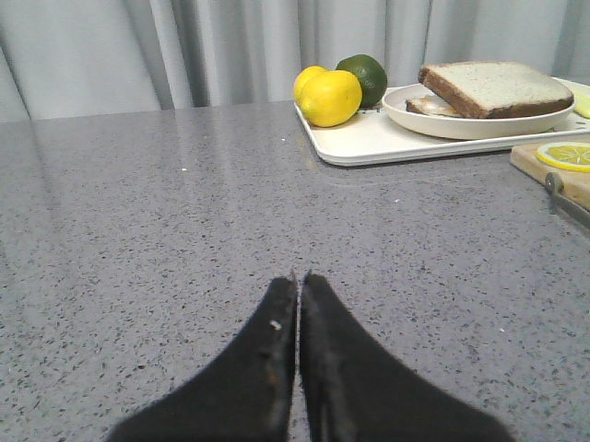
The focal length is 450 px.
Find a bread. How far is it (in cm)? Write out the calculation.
Location: (482, 89)
Edges: (430, 89), (569, 89)
Span in the image = 569 - 430 = 139 px
Actual span ≈ 14.1 cm
Depth = focal length * actual span / span in the image = 450 * 14.1 / 139 = 45.6 cm
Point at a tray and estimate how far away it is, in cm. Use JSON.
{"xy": [370, 138], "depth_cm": 48.2}
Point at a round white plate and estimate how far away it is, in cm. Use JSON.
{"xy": [429, 124], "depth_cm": 44.3}
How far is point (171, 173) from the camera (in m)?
0.437
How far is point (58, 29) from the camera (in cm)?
62.6
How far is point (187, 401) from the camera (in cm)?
6.4
